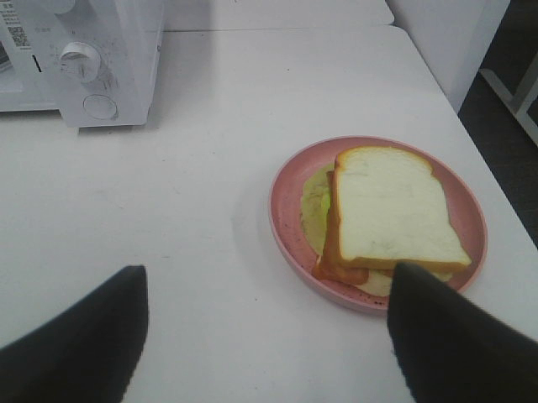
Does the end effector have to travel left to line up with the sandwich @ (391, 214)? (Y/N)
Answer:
N
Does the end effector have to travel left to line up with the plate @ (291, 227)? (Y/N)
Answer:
N
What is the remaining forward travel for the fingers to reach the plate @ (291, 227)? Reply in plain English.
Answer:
Along where the gripper points, the separation between its tips and the plate @ (291, 227) is 27.9 centimetres.
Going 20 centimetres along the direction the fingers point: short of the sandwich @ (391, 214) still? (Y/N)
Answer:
Y
